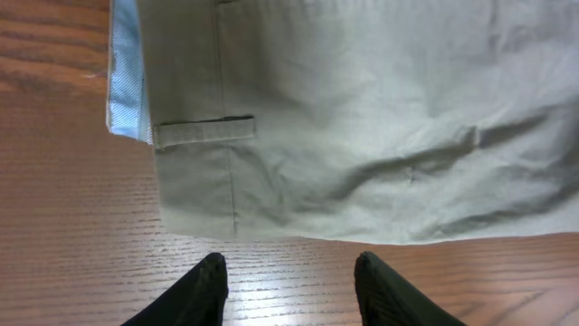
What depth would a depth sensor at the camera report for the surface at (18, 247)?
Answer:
I'd say 16.9 centimeters.
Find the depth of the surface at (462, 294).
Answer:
Around 26.5 centimeters.
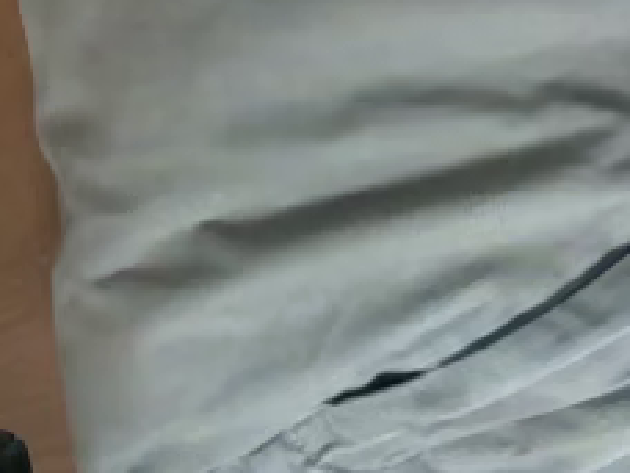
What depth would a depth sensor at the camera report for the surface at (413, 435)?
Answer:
I'd say 22.5 centimeters.
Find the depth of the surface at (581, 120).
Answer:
Around 19.8 centimeters.
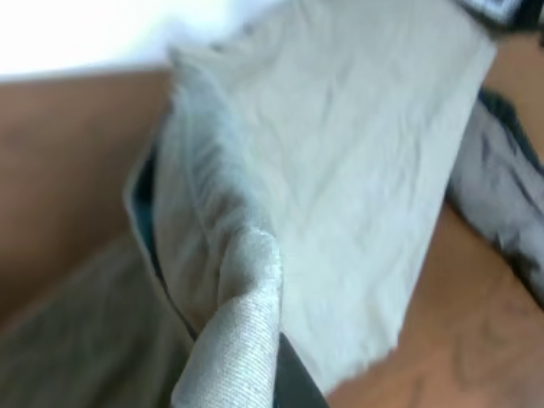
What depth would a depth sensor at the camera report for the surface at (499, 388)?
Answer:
I'd say 54.5 centimeters.
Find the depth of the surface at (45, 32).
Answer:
Around 51.6 centimeters.
